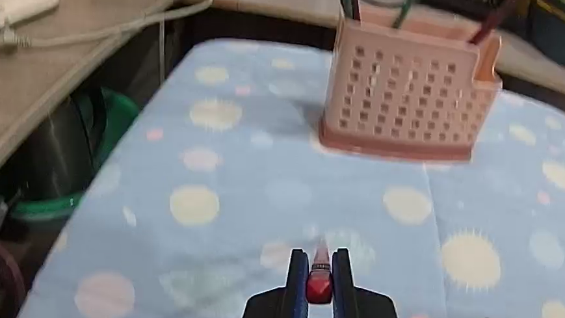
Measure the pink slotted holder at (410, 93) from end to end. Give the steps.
True size ≈ 16.2 cm
Opposite edges: (403, 158), (425, 16)
Size in the image = √((425 − 403)² + (158 − 16)²) = 144 px
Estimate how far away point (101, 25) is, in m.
0.444
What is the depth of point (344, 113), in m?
0.420
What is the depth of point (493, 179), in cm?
44.4
